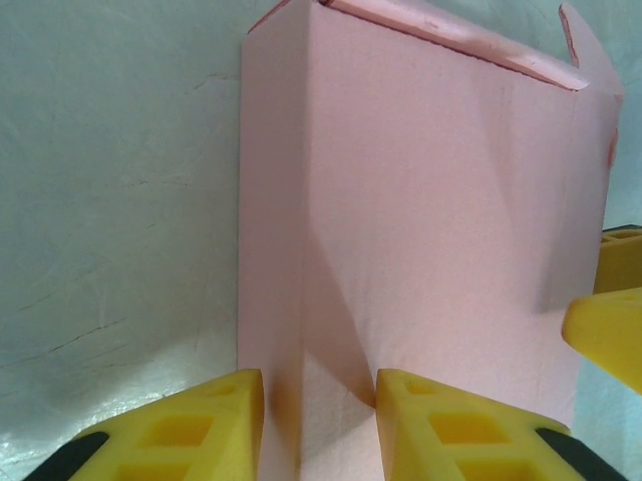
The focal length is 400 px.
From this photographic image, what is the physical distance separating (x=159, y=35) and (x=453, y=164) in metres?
0.08

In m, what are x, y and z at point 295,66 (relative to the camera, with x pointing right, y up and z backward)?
(-0.004, 0.035, -0.078)

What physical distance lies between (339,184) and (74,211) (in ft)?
0.20

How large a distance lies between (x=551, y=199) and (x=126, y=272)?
126 mm

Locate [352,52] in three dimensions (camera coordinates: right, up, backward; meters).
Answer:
(0.007, 0.038, -0.078)

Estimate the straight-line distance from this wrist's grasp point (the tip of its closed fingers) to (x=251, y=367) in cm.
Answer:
2.0

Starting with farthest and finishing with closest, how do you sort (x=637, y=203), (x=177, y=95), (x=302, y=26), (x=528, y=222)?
(x=637, y=203) > (x=528, y=222) > (x=177, y=95) > (x=302, y=26)

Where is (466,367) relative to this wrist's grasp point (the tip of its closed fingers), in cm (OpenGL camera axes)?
(4.2, 0.0, -1.8)

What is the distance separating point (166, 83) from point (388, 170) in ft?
0.19

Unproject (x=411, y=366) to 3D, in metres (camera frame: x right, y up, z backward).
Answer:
(0.024, -0.031, -0.098)

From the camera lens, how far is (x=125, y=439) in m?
0.06

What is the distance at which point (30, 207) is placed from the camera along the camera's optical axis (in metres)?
0.08

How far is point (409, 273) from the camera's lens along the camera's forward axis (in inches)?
3.68

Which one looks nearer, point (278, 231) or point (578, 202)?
point (278, 231)

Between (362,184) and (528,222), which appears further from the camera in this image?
(528,222)

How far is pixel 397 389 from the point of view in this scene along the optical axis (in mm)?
78

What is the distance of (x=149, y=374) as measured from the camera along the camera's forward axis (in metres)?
0.10

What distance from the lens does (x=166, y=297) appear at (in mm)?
102

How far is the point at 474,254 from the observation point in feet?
0.35

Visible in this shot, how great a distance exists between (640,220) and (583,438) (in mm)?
167

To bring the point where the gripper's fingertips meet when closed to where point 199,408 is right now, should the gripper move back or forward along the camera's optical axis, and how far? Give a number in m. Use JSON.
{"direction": "back", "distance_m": 0.022}

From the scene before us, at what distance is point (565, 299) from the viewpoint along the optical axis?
138 mm

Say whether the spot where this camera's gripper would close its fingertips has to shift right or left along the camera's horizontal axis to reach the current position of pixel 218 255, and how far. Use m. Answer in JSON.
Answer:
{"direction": "left", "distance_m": 0.027}

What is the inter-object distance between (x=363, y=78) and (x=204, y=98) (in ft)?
0.14

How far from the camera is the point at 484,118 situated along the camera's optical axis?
0.10m

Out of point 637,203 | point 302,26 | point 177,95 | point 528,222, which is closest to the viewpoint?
point 302,26

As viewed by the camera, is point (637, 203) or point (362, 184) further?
point (637, 203)
